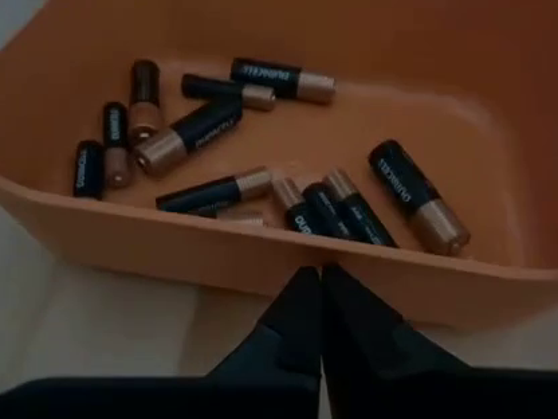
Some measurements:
depth to point 496,304:
11.6 centimeters
depth to point 46,59:
16.3 centimeters
depth to point 171,271:
13.6 centimeters
depth to point 303,278:
9.6 centimeters
